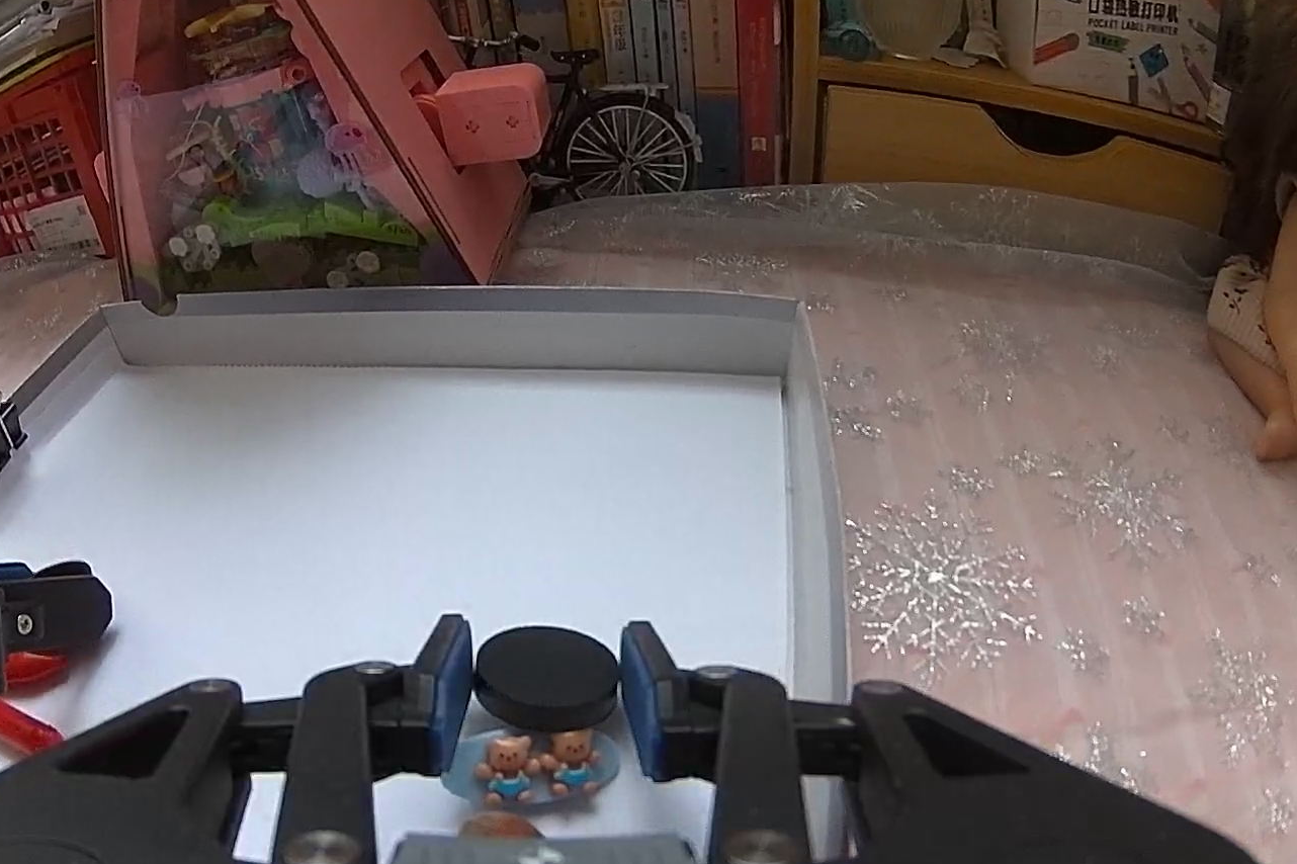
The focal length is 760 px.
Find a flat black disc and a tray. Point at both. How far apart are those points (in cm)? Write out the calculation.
Flat black disc: pixel (546, 671), depth ≈ 15.7 cm
Tray: pixel (453, 499), depth ≈ 23.1 cm
Difference in the image plane ≈ 4.3 cm
Depth difference = 23.1 - 15.7 = 7.4 cm
Distance = sqrt(difference in the image plane^2 + depth difference^2) = sqrt(4.3^2 + 7.4^2) = 8.6 cm
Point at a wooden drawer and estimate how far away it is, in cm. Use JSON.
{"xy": [1010, 135], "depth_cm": 28.5}
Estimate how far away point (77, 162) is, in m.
0.365
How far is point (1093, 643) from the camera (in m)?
0.166
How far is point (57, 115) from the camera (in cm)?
34.5
